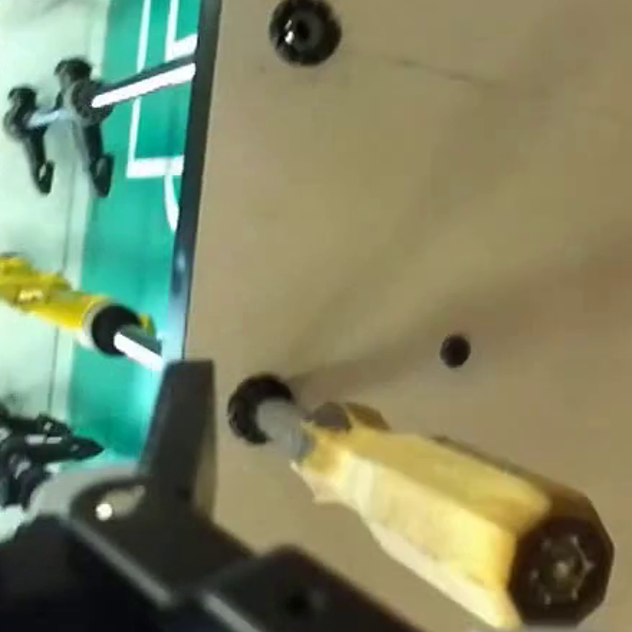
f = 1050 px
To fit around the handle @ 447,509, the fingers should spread 3.5cm.
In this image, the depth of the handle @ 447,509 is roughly 25.4cm.
